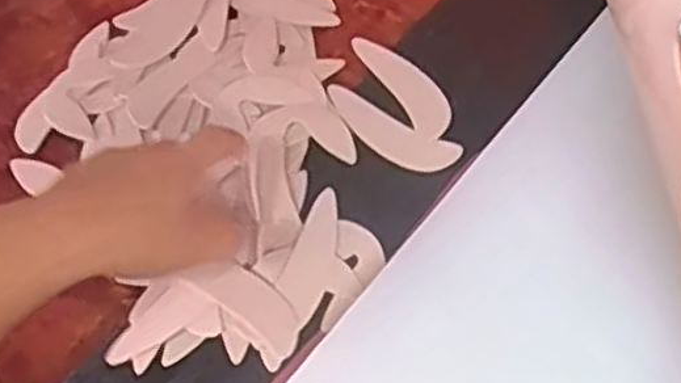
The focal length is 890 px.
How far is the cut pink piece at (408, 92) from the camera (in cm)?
59.9
